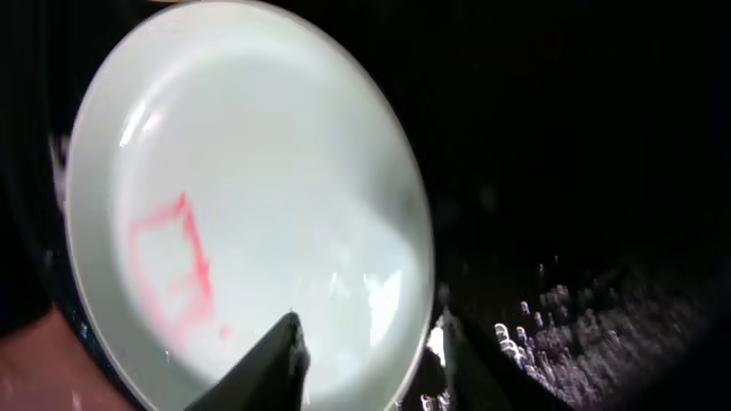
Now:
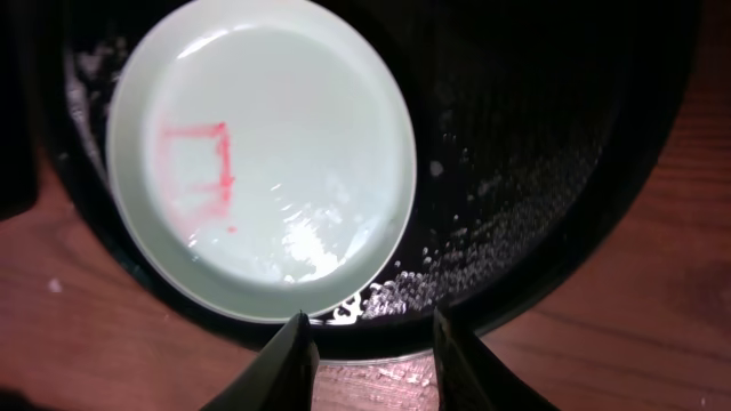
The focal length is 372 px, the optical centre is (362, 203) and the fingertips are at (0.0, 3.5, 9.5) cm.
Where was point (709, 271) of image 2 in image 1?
out of view
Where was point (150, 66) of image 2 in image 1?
[98, 151]
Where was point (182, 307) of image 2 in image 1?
out of view
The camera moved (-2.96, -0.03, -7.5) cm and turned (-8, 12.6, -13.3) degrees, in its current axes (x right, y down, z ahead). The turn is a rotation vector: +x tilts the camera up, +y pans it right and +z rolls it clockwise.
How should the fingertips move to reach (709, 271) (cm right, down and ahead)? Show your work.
Same point in image 1: out of view, so can't triangulate
Depth by eye ≈ 19.3 cm
Right of the camera ≈ 18.3 cm
Down from the camera ≈ 3.5 cm
Offset = (right, down, depth) − fingertips = (18.3, 3.5, 19.3) − (0.0, 3.5, 9.5) = (18.3, 0.0, 9.8) cm
If I closed now, would that point be between the fingertips? no
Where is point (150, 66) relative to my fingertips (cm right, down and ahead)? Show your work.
Same point in image 1: (98, 151)
Lens distortion: small
With the camera's turn undone = (98, 151) rotated by (8, -12.6, 13.3) degrees = (-35, -9)
Shift in x = -35 − 150 = -185 px
Pixels from centre = -35 − 362 = -397 px
Depth = (focal length × move right − pixels from centre × move ahead) / shift = (372 × (-2.96) − (-397) × (-7.5)) / (-185) = (-1101.12 − 2977.5) / (-185) = -4078.62 / (-185) = 22.0 cm
Right of the camera ≈ -12.6 cm
Down from the camera ≈ -8.3 cm
Offset = (right, down, depth) − fingertips = (-12.6, -8.3, 22.0) − (0.0, 3.5, 9.5) = (-12.6, -11.8, 12.5) cm
If I closed now, would that point be between the fingertips? no
